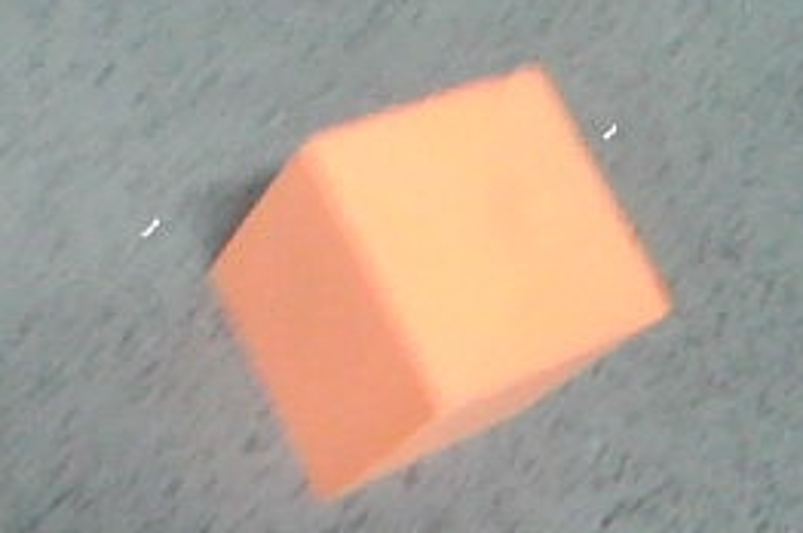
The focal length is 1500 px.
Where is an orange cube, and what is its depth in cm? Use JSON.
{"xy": [439, 255], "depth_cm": 29.0}
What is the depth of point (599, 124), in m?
0.398
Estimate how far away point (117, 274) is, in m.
0.334
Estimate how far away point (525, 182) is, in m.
0.303
